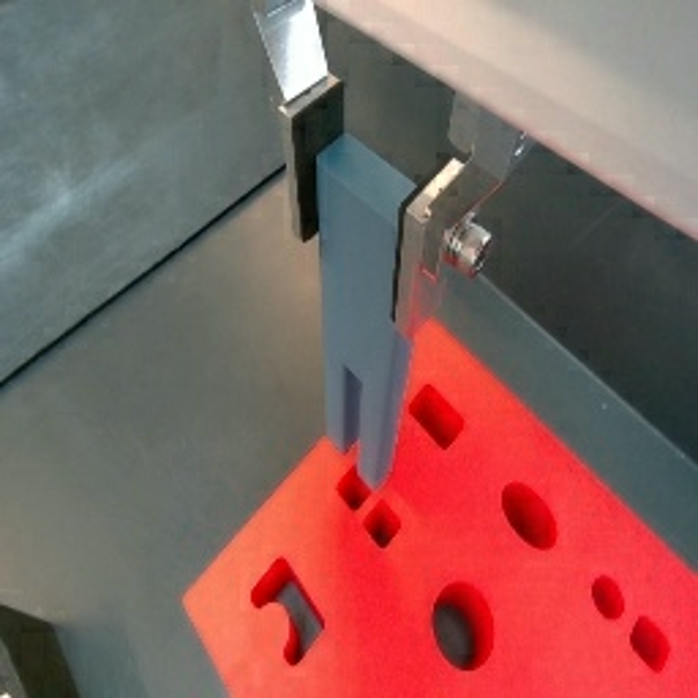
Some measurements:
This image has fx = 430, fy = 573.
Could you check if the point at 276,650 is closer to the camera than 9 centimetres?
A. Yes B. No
B.
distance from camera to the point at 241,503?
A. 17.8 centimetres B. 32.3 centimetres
B.
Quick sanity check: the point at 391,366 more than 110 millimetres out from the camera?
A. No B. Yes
B.
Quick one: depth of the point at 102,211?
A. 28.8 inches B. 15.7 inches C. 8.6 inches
B.
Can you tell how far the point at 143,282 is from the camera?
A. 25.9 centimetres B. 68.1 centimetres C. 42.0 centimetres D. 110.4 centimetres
C.
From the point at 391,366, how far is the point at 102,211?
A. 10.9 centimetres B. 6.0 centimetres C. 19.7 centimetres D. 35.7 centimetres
D.
